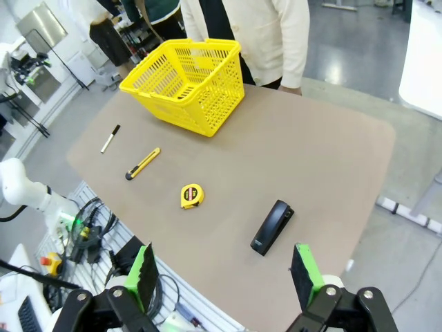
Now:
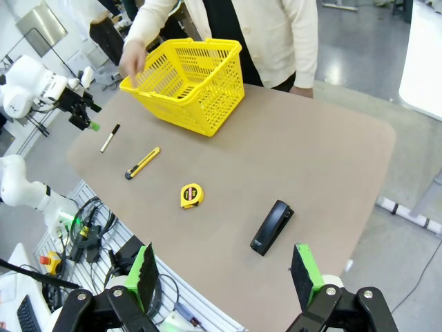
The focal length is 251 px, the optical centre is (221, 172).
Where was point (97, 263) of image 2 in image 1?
[98, 264]
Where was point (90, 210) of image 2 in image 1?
[90, 211]
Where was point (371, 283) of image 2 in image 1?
[372, 283]
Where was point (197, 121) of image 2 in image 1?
[197, 121]
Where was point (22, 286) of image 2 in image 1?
[23, 286]
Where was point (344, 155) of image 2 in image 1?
[344, 155]
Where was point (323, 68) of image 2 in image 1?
[323, 67]
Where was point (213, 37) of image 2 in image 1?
[209, 36]
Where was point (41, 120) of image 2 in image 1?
[41, 121]
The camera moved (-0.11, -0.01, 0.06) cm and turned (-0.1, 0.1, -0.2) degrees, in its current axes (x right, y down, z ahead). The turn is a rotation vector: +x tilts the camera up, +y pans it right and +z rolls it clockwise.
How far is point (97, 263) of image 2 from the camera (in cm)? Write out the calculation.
In image 1: (98, 264)
Lens distortion: too large to triangulate
Estimated depth ≈ 81.9 cm
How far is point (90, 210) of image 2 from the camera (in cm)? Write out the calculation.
In image 1: (90, 211)
Lens distortion: too large to triangulate
Estimated depth ≈ 97.0 cm
